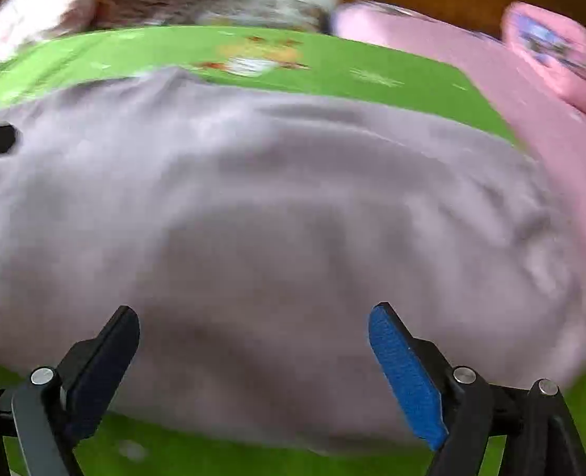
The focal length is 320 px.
[request] Between the pants @ (233,213) and the spot at (464,222), how far is it (cm)?
[reply] 16.8 centimetres
[request] Find the distance between the pants @ (233,213) and the camera. Answer in cm.
[reply] 20.4 centimetres
[request] How far are the spot at (118,70) and the spot at (190,223) from each other (cm)?
[reply] 26.8 centimetres
